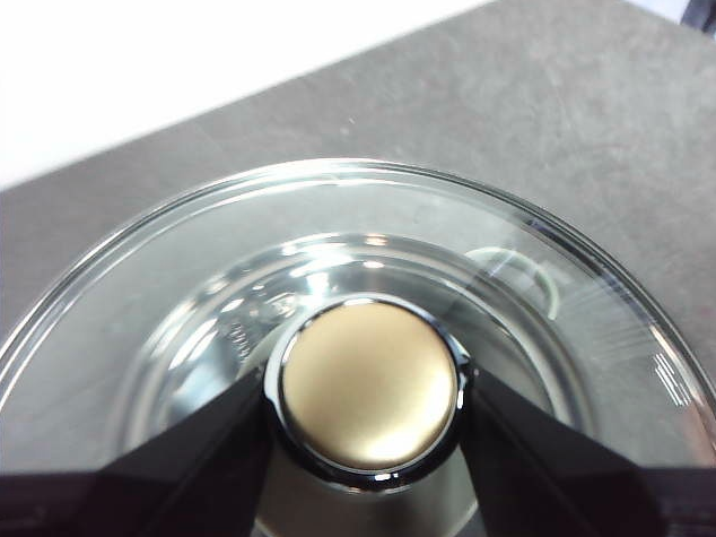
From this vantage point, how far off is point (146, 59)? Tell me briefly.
The estimated depth of point (146, 59) from the camera is 0.575 m.
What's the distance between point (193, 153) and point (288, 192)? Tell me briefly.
Point (193, 153) and point (288, 192) sit about 0.452 m from each other.
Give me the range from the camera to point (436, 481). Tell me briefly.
In this image, the depth of point (436, 481) is roughly 0.114 m.
